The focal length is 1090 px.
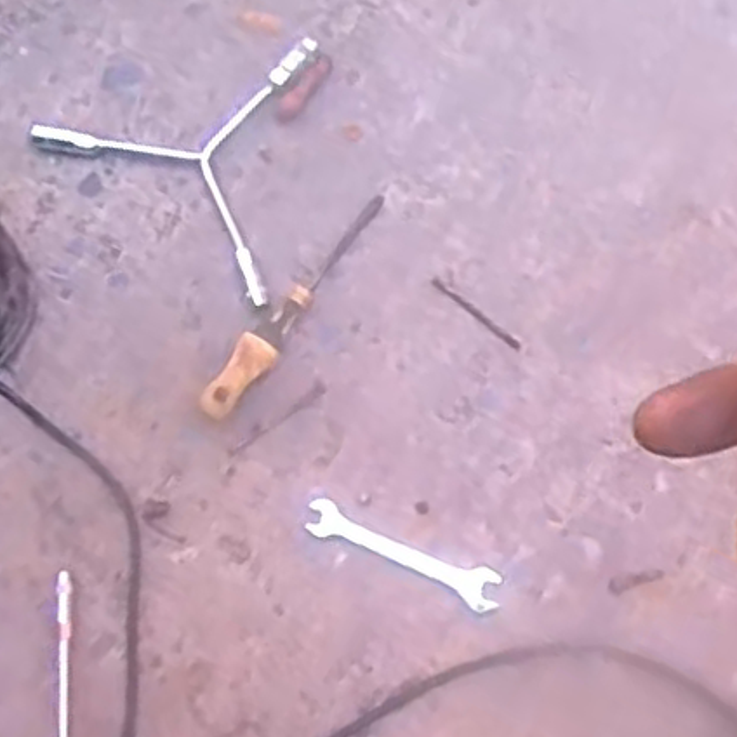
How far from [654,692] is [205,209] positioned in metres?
0.49

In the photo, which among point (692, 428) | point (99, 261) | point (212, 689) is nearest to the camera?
point (692, 428)

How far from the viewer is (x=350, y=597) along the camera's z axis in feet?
2.49

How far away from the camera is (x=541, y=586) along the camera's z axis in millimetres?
769

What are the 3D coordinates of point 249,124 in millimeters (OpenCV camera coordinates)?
(-97, -199, 881)

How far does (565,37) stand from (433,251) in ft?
0.75

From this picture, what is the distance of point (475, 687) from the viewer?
2.475 feet

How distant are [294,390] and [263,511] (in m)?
0.09

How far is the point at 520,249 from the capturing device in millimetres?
850

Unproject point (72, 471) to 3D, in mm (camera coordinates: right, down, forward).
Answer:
(-214, 74, 791)

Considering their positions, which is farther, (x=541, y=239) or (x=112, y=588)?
(x=541, y=239)

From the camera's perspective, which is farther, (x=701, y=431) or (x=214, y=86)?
(x=214, y=86)

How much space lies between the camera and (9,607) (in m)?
0.77

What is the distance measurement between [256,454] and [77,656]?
0.18m

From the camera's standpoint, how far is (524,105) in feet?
2.91

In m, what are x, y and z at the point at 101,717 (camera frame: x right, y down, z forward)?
(-0.180, 0.235, 0.748)

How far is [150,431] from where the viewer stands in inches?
31.59

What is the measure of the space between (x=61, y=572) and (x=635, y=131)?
556mm

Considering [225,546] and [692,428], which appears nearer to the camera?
[692,428]

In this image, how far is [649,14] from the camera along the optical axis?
91.2cm

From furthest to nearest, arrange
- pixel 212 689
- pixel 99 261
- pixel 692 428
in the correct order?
pixel 99 261, pixel 212 689, pixel 692 428

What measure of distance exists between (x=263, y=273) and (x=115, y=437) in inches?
6.42

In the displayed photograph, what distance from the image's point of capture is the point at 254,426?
0.80 m
